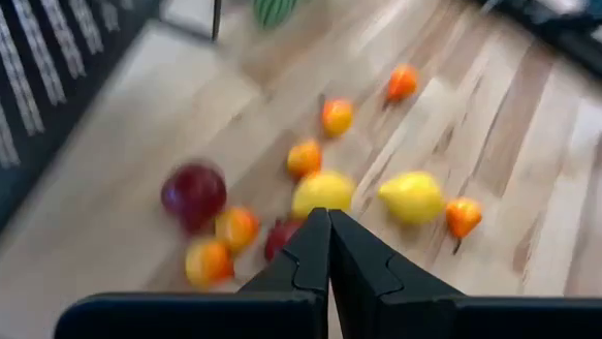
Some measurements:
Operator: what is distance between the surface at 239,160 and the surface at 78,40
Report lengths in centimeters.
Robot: 16
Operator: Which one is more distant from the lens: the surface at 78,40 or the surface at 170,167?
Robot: surface at 170,167
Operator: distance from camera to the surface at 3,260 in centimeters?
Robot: 22
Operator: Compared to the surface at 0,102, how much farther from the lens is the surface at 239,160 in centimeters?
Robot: 17
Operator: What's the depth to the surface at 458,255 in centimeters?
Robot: 31
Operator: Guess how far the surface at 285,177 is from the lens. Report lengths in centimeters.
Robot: 30
